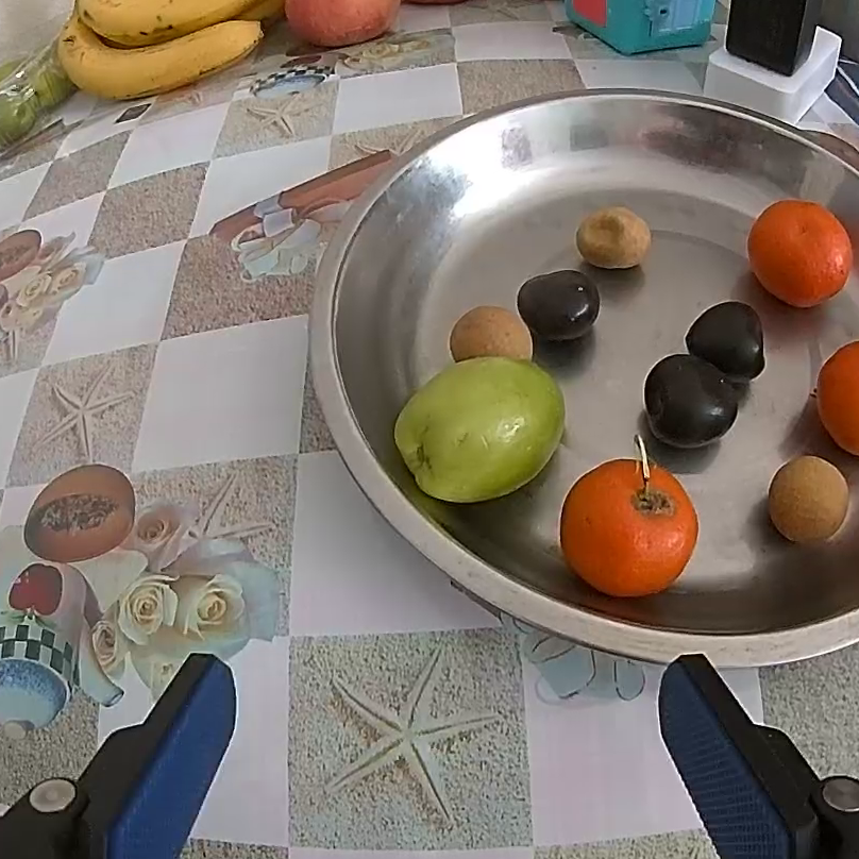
As the crow flies, the green fruit located at (484,424) to the big silver plate located at (484,213) is 12 centimetres.
A grasp on the green fruit located at (484,424) requires a jaw opening of about 5 centimetres.
Looking through the camera, the big silver plate is about 24 centimetres away.
